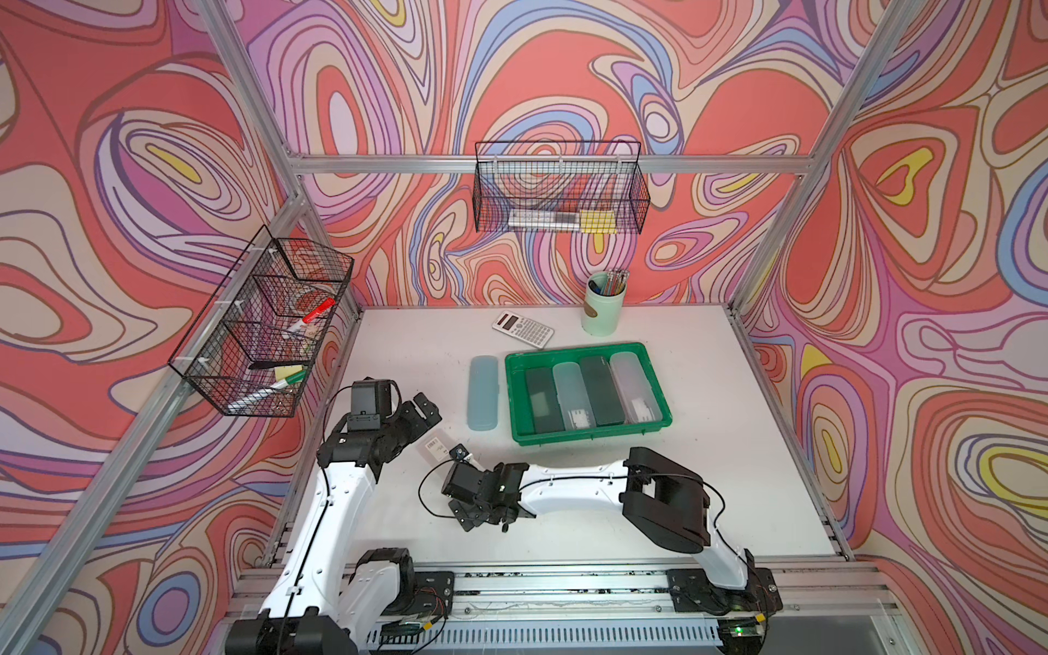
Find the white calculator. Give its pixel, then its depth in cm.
(534, 333), 115.0 cm
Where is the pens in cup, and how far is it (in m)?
(615, 280), 1.062 m
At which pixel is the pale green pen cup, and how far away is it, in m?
(602, 315), 1.099 m
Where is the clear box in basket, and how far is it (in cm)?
(523, 219), 83.2 cm
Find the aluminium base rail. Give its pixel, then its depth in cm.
(536, 613), 73.4 cm
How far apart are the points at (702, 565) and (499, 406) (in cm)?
55.7
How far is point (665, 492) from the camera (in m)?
0.529
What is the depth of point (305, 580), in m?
0.416
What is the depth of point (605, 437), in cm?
94.4
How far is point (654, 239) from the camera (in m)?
1.102
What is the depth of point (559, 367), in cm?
106.4
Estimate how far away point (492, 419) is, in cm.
98.4
